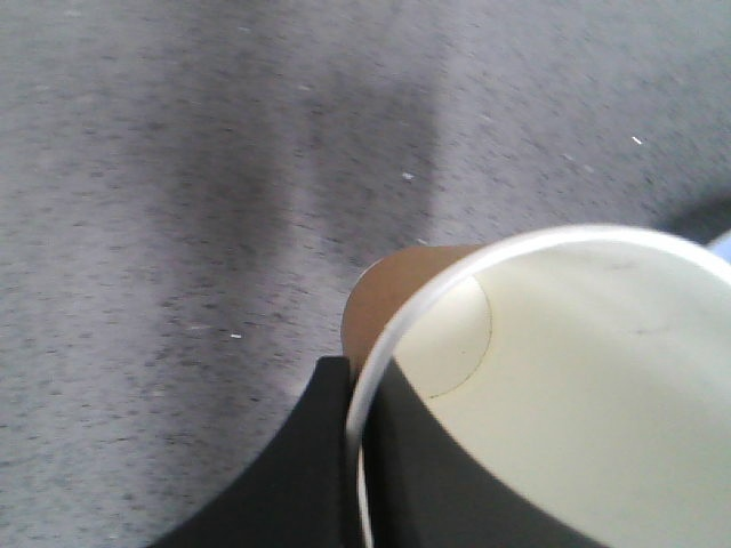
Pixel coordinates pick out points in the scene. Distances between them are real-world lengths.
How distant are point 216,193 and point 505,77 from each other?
0.573ft

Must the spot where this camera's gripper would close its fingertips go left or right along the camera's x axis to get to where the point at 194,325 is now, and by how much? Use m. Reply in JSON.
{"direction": "left", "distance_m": 0.078}

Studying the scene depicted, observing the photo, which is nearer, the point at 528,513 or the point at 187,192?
the point at 528,513

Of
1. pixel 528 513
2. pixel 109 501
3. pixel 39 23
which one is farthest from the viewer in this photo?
pixel 39 23

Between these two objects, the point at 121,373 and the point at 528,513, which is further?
the point at 121,373

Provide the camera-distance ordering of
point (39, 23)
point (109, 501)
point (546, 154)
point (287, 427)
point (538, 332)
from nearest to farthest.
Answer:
point (287, 427)
point (538, 332)
point (109, 501)
point (39, 23)
point (546, 154)

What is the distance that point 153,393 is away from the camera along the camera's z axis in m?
0.268

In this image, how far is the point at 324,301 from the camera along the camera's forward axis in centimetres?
28.8

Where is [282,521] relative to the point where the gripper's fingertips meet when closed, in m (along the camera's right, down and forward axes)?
(-0.008, 0.000, -0.056)

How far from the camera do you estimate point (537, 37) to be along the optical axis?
1.088 ft

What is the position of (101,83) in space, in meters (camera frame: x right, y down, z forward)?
(-0.125, -0.083, 0.281)

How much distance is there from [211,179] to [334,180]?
0.062 m

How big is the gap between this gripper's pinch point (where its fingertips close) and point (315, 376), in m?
0.019

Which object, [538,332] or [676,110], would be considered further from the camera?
[676,110]

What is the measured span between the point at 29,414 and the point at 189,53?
18.9cm

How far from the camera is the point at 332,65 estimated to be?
12.03 inches

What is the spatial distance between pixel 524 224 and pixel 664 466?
198 millimetres

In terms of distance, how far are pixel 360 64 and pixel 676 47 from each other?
19.8cm

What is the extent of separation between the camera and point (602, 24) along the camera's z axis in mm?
341

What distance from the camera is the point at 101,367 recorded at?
26.5cm

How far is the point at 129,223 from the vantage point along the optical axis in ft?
0.903

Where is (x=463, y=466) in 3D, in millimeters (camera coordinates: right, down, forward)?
(15, 29, 77)

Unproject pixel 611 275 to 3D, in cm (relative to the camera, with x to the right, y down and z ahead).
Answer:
(5.7, 0.5, 12.7)

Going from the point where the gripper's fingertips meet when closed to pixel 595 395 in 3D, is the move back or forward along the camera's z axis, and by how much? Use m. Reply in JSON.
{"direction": "forward", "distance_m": 0.027}

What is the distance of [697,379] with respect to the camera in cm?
12.6

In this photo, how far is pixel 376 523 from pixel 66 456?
0.224 meters

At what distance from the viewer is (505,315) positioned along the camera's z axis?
0.190 metres
